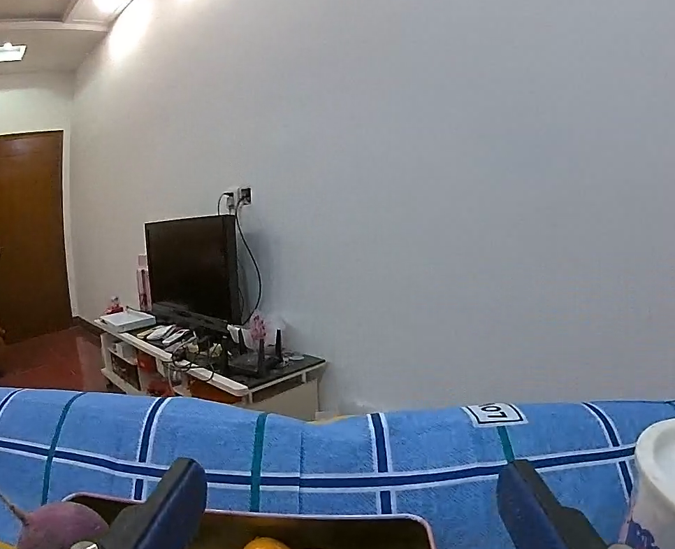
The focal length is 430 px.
<question>the depth at the spot at pixel [328, 494]?</question>
<answer>About 0.24 meters.</answer>
<question>Which of the spot at pixel [128, 244] and the spot at pixel [494, 466] is at the greater distance from the camera?</question>
<answer>The spot at pixel [128, 244].</answer>
<question>Is the distance from the camera to the spot at pixel [26, 246] greater than the distance to the spot at pixel [296, 422]? Reply YES or NO.</question>
<answer>YES.</answer>
